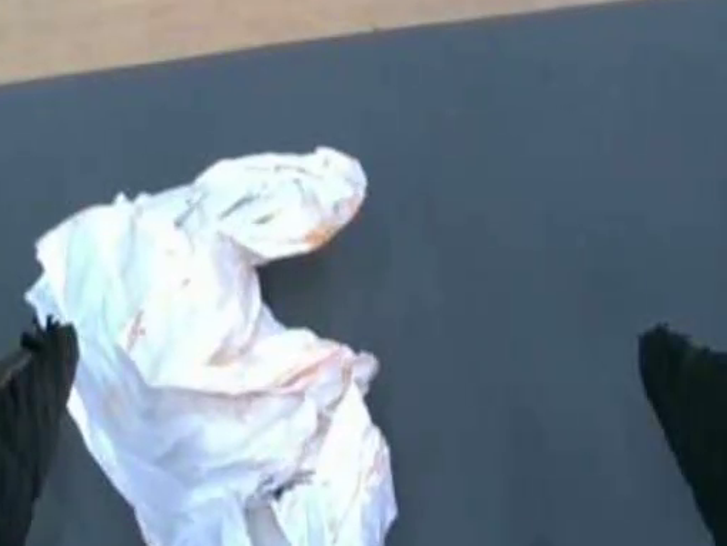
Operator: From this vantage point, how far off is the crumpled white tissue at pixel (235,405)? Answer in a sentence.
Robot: Seen from the camera, the crumpled white tissue at pixel (235,405) lies at a depth of 13.4 centimeters.
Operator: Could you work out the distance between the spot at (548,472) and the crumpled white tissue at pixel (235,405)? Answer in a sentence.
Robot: As the crow flies, the spot at (548,472) to the crumpled white tissue at pixel (235,405) is 6.9 centimeters.
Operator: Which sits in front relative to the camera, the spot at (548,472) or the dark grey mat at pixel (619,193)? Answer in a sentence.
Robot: Checking the spot at (548,472) against the dark grey mat at pixel (619,193), the one with less depth is the spot at (548,472).
